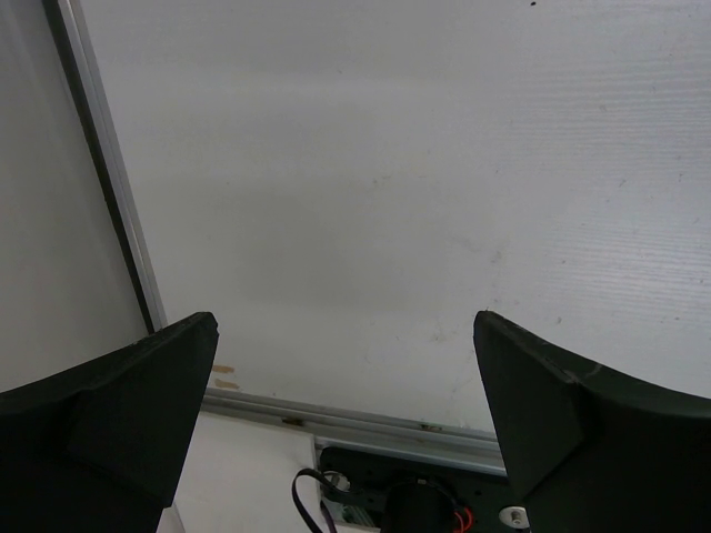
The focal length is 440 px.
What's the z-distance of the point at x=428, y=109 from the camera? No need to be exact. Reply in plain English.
Close to 0.26 m.
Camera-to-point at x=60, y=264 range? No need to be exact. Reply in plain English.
0.38 m from the camera.
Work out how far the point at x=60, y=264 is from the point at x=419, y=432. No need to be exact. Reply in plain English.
The distance is about 0.35 m.
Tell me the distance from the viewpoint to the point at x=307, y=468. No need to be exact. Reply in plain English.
It's roughly 0.43 m from the lens.
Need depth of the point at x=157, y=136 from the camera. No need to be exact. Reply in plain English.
Estimated at 0.32 m.
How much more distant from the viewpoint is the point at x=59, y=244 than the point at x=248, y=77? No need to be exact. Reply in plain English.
My estimate is 0.10 m.
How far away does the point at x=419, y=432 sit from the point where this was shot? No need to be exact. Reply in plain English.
Estimated at 0.38 m.
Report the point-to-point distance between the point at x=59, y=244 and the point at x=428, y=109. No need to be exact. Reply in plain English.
Around 0.33 m, point to point.
